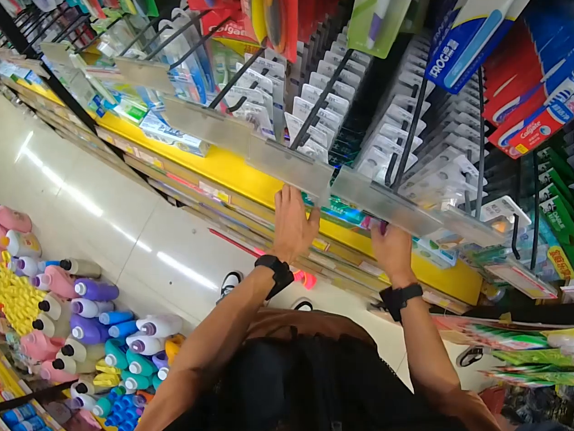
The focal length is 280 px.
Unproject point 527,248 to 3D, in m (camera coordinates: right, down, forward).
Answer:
(0.422, 0.057, 0.354)

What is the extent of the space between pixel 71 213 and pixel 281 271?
1.470m

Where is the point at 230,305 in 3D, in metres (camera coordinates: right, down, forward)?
(-0.081, 0.127, 0.379)

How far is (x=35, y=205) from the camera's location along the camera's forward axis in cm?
126.8

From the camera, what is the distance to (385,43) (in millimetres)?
204

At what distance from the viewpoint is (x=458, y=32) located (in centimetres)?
17.4

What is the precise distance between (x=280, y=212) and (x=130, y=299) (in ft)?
3.962

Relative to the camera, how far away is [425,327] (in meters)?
0.390

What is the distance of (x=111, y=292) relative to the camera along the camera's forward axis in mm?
1206

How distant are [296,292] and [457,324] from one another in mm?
804

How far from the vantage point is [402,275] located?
45.1cm

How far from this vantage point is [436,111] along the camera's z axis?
0.382 meters

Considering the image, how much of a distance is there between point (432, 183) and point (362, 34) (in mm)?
232

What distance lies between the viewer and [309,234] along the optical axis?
490 mm

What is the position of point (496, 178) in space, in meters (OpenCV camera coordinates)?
(0.431, -0.076, 0.455)

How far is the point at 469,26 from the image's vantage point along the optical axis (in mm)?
161
